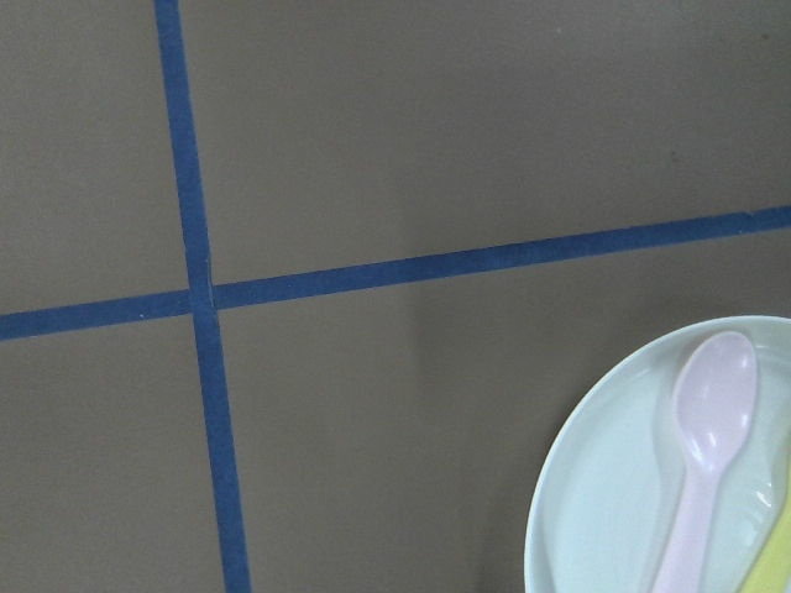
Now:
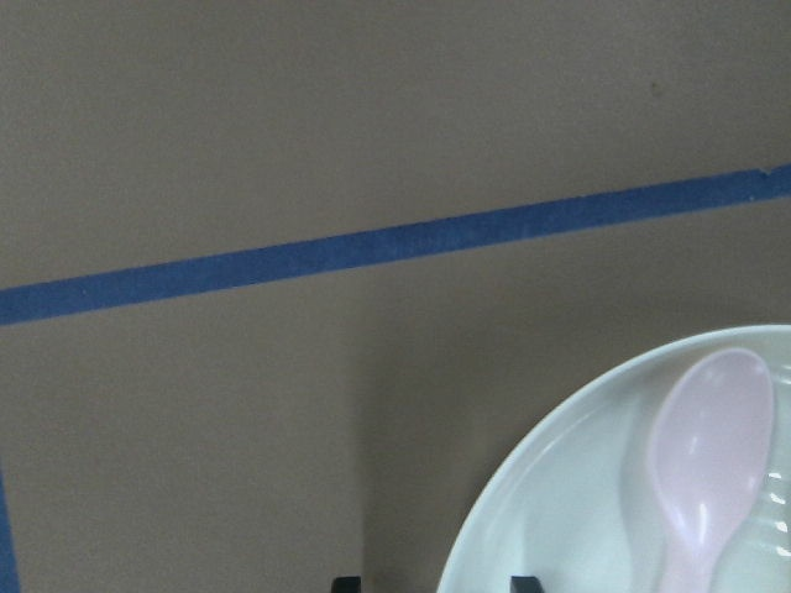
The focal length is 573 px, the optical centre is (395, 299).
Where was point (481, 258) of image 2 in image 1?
[556, 268]
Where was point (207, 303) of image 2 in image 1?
[370, 295]
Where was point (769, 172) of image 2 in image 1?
[752, 213]
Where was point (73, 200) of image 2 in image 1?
[282, 224]
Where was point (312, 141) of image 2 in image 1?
[442, 187]
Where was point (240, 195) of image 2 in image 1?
[394, 223]
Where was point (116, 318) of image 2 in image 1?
[310, 304]
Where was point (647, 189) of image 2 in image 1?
[669, 224]
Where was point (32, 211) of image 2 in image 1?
[255, 231]
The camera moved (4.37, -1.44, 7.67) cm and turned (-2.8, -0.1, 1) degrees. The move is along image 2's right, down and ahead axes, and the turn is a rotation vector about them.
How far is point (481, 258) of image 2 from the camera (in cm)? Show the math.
In image 1: (556, 268)
Lens distortion: small
With the camera's turn undone = (556, 268) rotated by (2.8, 0.1, -1) degrees = (557, 237)
Disparity in x = 557 - 481 = 76 px
Pixels from centre = 557 - 395 = 162 px
Depth = (focal length * move right - pixels from centre * move ahead) / disparity = (573 * 4.37 - 162 * 7.67) / 76 = (2504.01 - 1242.54) / 76 = 1261.47 / 76 = 16.6 cm
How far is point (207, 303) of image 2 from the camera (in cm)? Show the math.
In image 1: (370, 295)
Lens distortion: small
With the camera's turn undone = (370, 295) rotated by (2.8, 0.1, -1) degrees = (371, 267)
Disparity in x = 371 - 207 = 164 px
Pixels from centre = 371 - 395 = -24 px
Depth = (focal length * move right - pixels from centre * move ahead) / disparity = (573 * 4.37 - (-24) * 7.67) / 164 = (2504.01 - (-184.08)) / 164 = 2688.09 / 164 = 16.4 cm
